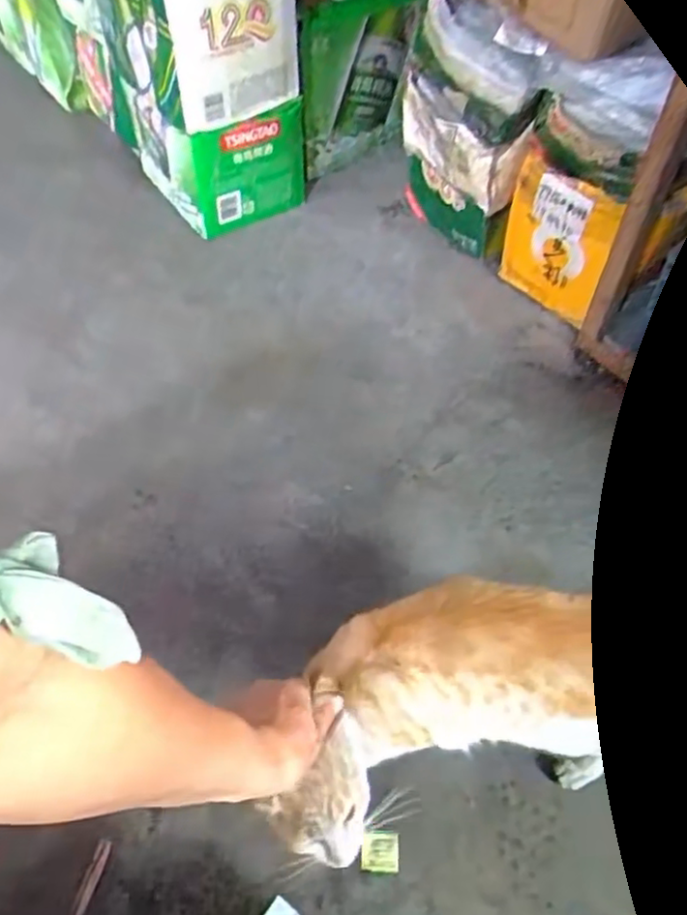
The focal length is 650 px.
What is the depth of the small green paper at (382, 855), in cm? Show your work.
Endpoints: (380, 831), (380, 874)
Actual span ≈ 4.1 cm
Span in the image = 874 - 831 = 43 px
Depth = focal length · actual span / span in the image = 650 · 4.1 / 43 = 62.0 cm
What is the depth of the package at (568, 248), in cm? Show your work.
Endpoints: (532, 146), (579, 327)
Actual span ≈ 29.6 cm
Span in the image = √((579 - 532)² + (327 - 146)²) = 187 px
Depth = focal length · actual span / span in the image = 650 · 29.6 / 187 = 102.9 cm
